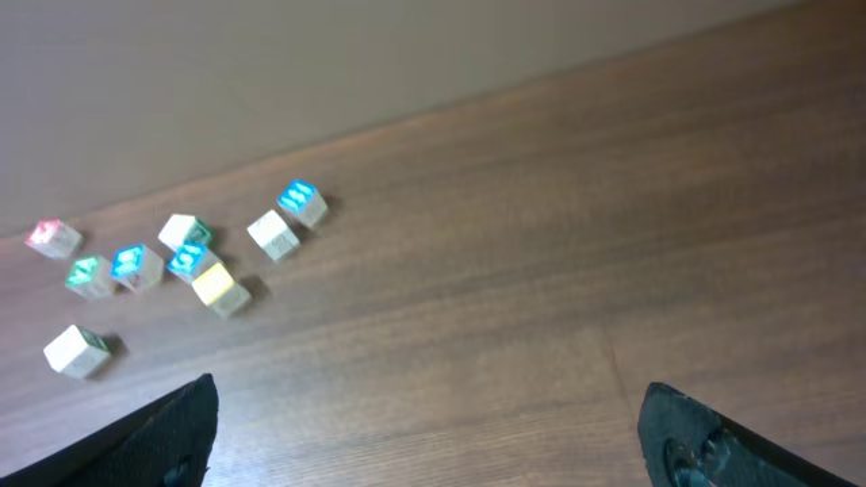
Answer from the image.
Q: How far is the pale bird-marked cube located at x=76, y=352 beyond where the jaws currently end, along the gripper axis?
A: 8.9 inches
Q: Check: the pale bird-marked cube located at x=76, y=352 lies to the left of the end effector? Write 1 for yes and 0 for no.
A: 1
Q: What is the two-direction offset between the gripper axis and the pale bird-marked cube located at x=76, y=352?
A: left: 12.0 inches, down: 6.7 inches
